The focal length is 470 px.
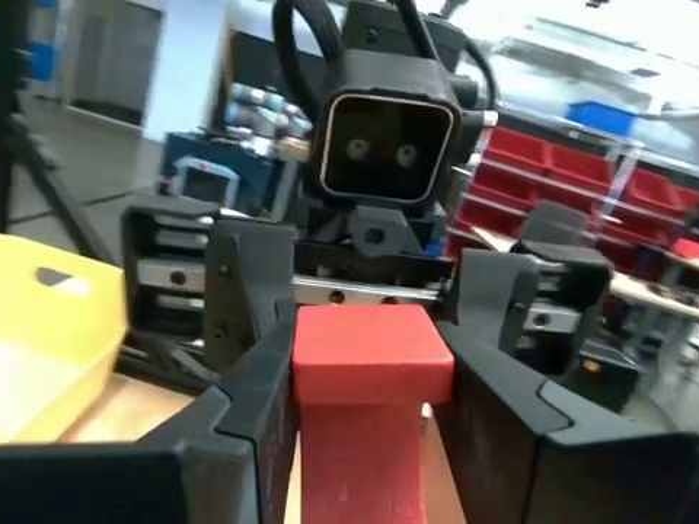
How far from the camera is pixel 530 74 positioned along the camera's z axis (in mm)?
4362

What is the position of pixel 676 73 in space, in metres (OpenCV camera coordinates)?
(2.785, -1.613, 4.208)

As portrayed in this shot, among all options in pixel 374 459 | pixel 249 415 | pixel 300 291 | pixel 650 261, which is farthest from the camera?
pixel 650 261

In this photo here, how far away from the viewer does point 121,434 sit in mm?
416

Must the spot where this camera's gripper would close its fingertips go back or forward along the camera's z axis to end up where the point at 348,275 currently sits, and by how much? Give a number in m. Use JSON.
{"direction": "forward", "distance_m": 0.074}

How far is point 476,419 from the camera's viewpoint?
0.075m

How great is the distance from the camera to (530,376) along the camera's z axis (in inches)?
3.13

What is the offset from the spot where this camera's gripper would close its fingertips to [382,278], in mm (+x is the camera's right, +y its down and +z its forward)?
(10, -13, 75)

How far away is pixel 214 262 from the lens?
0.157 metres

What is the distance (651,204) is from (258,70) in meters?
3.171

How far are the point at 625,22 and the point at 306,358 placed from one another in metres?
5.204

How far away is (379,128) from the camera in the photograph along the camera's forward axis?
0.173m

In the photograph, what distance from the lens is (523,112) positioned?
404.8 cm

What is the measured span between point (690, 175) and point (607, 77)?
3.579 feet

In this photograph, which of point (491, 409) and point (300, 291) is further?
point (300, 291)

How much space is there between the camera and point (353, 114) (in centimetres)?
16.9

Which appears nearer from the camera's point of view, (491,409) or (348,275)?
(491,409)

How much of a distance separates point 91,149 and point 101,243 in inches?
167.19

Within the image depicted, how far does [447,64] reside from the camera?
222 millimetres

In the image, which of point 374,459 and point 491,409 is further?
point 374,459

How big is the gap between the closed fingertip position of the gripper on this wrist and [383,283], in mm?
78

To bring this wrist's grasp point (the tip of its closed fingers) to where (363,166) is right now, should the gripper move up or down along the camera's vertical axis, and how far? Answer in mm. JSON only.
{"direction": "up", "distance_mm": 56}

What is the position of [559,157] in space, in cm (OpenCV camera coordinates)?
(168.0, -83.6, 389.3)

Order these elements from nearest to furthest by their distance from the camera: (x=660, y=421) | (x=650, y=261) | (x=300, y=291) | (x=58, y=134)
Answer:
(x=300, y=291) < (x=660, y=421) < (x=650, y=261) < (x=58, y=134)

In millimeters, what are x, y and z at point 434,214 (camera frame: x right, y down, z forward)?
(35, -19, 196)

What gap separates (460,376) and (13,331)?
0.534 metres
